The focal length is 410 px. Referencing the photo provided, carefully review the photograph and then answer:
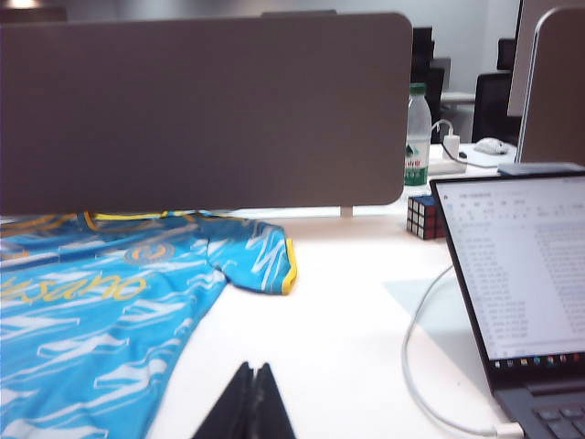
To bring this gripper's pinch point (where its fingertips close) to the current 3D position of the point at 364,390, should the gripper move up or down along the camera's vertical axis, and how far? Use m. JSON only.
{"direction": "down", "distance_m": 0.110}

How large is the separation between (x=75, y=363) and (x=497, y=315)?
375mm

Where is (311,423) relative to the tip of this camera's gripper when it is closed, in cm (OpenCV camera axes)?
(1.9, 12.3, 22.9)

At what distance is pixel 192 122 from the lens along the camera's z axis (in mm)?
695

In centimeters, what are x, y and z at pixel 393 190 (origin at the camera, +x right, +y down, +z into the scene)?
(17.6, -5.1, 76.4)

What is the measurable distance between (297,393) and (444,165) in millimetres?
833

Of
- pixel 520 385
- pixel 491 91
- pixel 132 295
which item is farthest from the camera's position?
pixel 491 91

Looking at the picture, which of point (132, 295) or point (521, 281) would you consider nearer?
point (521, 281)

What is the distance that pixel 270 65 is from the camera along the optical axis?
0.67m

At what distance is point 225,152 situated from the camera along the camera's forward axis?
71.8 centimetres

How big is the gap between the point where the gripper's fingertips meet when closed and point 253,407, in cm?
1.0

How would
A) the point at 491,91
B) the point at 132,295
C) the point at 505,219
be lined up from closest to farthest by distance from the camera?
the point at 505,219, the point at 132,295, the point at 491,91

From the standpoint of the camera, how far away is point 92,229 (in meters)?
0.74

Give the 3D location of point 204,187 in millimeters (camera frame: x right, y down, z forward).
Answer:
(-167, -54, 743)

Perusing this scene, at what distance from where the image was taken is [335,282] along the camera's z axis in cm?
54.2

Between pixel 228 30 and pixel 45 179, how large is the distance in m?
0.41

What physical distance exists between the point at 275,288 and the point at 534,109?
573 mm

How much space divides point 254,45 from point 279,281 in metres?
0.38

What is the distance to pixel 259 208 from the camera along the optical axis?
2.508 ft

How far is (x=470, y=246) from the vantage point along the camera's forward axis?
0.40 meters

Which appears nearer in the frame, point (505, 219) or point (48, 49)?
point (505, 219)

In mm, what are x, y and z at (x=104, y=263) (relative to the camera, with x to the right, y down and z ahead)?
(-282, 67, 609)

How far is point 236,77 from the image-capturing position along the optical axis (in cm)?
67.2

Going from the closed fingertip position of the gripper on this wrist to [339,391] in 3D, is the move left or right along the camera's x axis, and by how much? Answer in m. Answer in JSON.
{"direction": "right", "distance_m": 0.045}

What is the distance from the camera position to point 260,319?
1.523 ft

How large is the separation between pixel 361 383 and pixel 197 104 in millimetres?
510

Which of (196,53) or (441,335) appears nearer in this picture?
(441,335)
